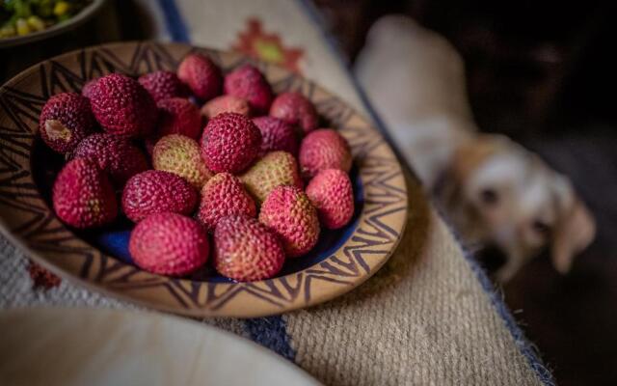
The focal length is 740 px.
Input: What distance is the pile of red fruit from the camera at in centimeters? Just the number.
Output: 37.9
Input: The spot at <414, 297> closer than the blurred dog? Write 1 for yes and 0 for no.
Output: 1
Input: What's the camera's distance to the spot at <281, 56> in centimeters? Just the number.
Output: 57.5
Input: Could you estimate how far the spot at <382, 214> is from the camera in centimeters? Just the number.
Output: 39.4
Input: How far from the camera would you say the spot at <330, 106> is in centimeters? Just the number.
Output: 45.9
